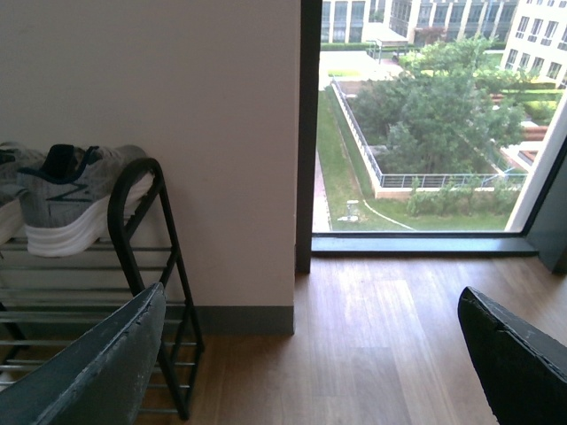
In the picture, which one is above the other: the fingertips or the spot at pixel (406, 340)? The fingertips
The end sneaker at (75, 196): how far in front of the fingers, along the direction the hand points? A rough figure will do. 12 in
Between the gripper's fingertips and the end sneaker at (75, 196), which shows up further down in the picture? The gripper's fingertips
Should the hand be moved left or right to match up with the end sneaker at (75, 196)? Left
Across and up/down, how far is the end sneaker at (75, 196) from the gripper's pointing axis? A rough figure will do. 11 in to the left and 5 in down
